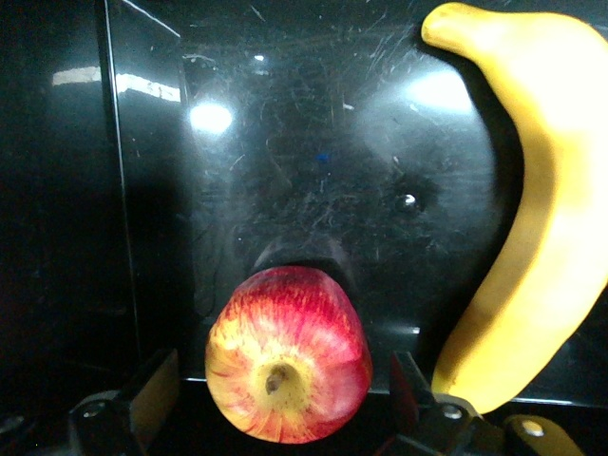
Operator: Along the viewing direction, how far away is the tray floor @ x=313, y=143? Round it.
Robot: I'd say 0.18 meters.
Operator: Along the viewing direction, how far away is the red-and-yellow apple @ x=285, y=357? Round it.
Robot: I'd say 0.14 meters.
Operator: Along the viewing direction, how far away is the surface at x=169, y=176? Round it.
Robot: I'd say 0.19 meters.
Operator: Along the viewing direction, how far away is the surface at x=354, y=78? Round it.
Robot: I'd say 0.17 meters.
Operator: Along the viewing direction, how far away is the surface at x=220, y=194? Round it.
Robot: I'd say 0.19 meters.
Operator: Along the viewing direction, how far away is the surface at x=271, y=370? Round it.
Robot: I'd say 0.14 meters.
